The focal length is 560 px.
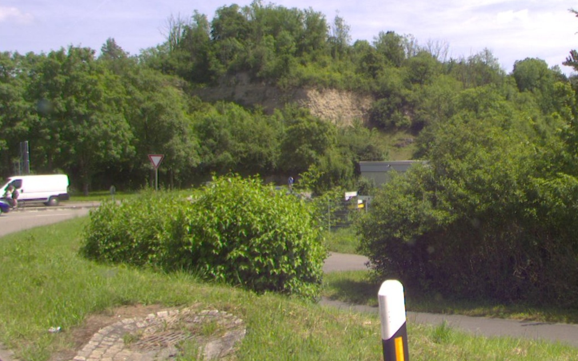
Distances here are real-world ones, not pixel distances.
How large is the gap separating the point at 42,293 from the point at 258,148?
67.6 m

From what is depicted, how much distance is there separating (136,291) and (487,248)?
880 centimetres

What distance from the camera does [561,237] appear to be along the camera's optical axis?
12.4 meters

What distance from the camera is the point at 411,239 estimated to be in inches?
567

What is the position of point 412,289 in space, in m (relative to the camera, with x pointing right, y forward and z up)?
(3.28, 14.64, -2.81)

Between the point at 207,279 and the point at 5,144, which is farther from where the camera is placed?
the point at 5,144

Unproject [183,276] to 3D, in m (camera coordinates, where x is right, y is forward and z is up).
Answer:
(-1.39, 8.04, -1.27)

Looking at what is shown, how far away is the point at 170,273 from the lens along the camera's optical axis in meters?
9.02

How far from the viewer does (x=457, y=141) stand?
14848mm

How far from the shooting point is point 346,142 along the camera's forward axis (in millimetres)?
78776

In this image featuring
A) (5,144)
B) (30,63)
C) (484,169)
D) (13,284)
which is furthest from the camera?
(30,63)

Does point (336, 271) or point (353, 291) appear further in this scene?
point (336, 271)

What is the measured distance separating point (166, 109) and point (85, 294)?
51.9 m

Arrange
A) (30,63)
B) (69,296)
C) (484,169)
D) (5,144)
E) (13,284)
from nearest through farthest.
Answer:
1. (69,296)
2. (13,284)
3. (484,169)
4. (5,144)
5. (30,63)

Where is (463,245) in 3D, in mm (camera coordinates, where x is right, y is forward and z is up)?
(4254, 13211, -1526)

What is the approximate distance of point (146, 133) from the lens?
196ft

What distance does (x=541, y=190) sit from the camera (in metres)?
11.5

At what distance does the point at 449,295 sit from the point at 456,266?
714 millimetres

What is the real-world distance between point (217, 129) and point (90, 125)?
85.4ft

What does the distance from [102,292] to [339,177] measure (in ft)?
85.3

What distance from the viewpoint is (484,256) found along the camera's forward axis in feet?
41.6

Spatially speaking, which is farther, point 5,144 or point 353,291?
point 5,144

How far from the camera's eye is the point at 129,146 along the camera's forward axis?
54.4 metres
